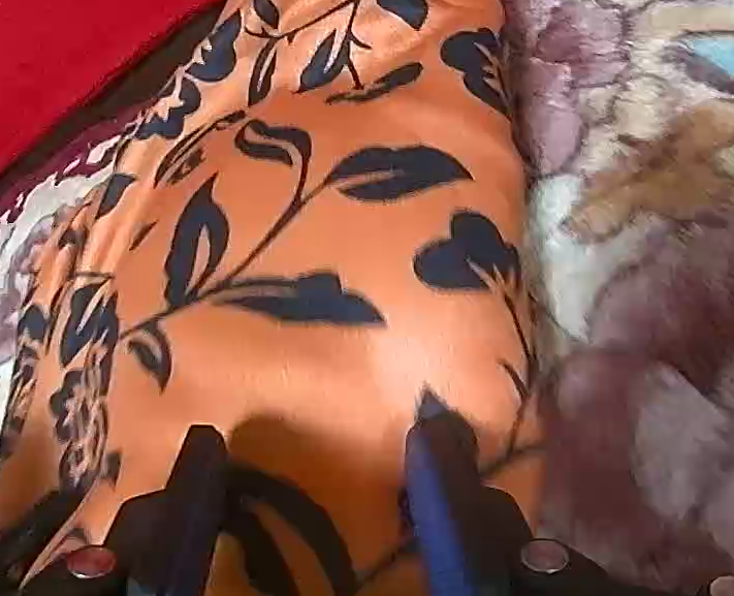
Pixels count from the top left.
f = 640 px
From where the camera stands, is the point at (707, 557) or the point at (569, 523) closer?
Should be the point at (707, 557).
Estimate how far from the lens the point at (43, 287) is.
24.9 centimetres or so.
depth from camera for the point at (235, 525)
Around 11.1 centimetres.
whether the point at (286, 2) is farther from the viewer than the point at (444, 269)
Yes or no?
Yes
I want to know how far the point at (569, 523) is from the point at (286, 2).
Roughly 17.8 centimetres in a straight line.
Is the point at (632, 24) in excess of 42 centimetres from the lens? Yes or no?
No
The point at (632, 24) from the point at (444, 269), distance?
Approximately 12.0 centimetres.
